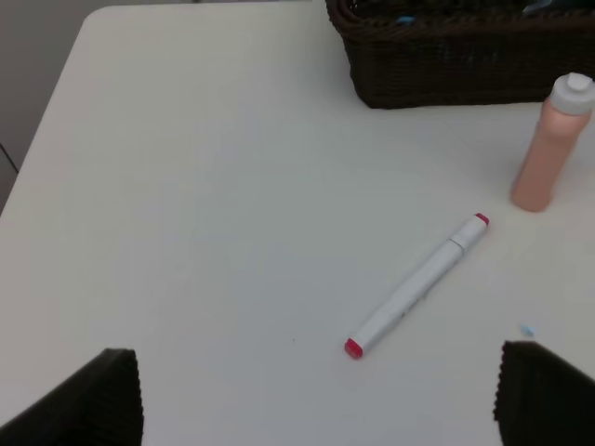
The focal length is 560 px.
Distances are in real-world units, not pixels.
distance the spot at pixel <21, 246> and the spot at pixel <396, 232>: about 0.307 metres
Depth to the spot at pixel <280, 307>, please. about 0.424 metres
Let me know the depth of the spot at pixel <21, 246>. about 0.467 metres
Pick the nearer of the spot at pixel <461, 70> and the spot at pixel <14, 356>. the spot at pixel <14, 356>
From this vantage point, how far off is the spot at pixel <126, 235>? about 0.469 metres
